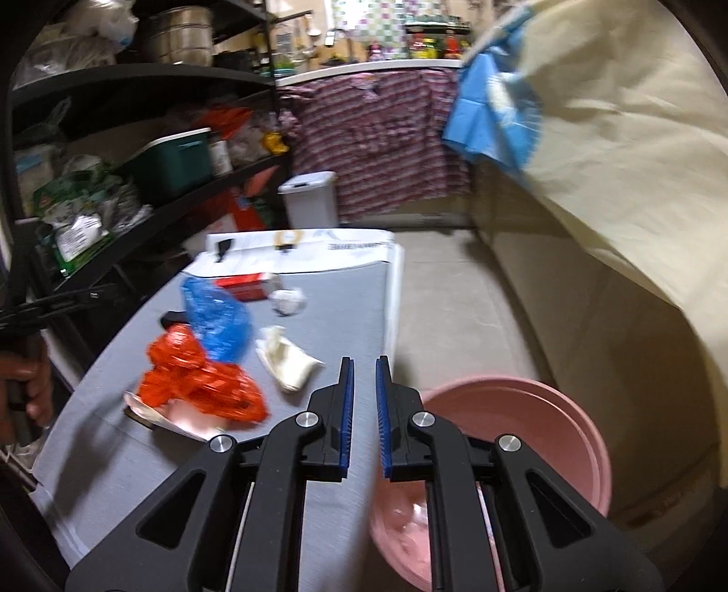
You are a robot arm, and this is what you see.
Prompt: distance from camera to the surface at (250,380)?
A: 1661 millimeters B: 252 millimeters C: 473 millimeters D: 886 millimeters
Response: B

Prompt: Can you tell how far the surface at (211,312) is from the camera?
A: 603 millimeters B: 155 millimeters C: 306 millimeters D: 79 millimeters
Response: C

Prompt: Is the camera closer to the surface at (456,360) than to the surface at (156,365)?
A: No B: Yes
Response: A

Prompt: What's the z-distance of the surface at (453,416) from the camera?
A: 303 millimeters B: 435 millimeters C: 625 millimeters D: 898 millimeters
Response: A

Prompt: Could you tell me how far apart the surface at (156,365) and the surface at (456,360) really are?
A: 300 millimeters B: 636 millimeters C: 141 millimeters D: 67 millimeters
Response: B

